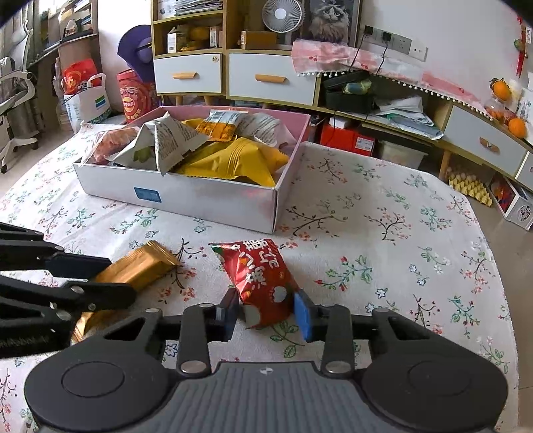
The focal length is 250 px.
1. in the frame, does the red snack packet at (254, 265) sit left or right of the glossy yellow biscuit packet at (145, 265)? Answer in JSON.
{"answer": "right"}
2. Is a gripper opening of 10 mm too small to fit around the red snack packet at (254, 265)? Answer in JSON.
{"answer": true}
